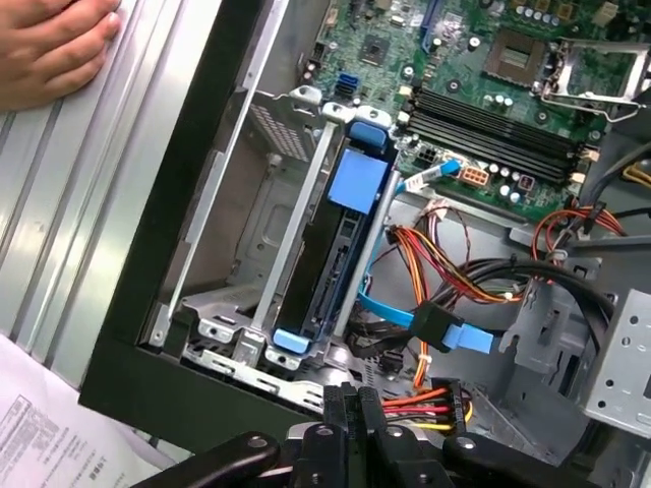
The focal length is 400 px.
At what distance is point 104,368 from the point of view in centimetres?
18.5

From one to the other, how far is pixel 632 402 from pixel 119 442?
392 millimetres

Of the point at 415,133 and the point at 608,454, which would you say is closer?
the point at 608,454

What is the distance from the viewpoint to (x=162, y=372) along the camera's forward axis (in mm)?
184

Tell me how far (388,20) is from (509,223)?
0.199 m

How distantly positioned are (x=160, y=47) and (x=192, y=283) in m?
0.246

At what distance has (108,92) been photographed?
1.218 feet

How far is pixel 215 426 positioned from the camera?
0.597 feet

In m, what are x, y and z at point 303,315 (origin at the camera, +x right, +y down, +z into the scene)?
(-0.011, 0.033, 0.199)

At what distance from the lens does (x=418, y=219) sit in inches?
13.38

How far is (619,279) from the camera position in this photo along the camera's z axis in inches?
9.51

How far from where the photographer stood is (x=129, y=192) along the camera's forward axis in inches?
14.53

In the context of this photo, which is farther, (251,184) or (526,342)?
(251,184)

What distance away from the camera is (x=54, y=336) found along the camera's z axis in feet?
1.229

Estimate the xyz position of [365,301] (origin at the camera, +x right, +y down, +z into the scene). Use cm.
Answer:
(2.5, 3.2, 24.6)

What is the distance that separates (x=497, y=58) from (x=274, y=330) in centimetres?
28.9

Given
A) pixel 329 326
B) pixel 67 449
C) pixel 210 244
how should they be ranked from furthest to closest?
pixel 67 449 > pixel 210 244 > pixel 329 326

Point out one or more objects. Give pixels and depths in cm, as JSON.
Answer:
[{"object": "green motherboard", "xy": [478, 93], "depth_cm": 33.0}]
